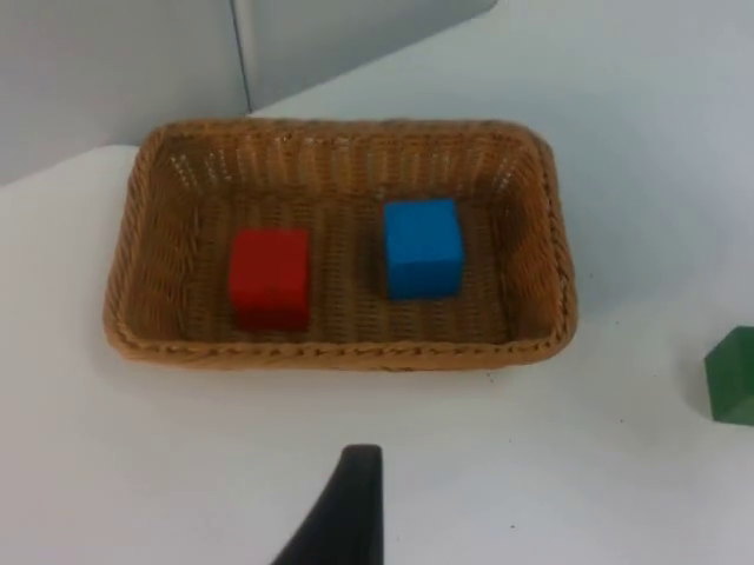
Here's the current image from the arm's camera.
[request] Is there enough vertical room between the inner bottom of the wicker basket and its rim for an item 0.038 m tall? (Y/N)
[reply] Y.
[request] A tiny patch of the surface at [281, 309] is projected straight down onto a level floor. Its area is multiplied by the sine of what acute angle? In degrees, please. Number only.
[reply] 1
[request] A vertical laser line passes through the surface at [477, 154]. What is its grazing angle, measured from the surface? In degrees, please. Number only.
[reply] 17
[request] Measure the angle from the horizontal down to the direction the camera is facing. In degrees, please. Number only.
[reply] 58
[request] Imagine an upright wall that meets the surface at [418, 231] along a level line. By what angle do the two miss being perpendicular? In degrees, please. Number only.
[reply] 1
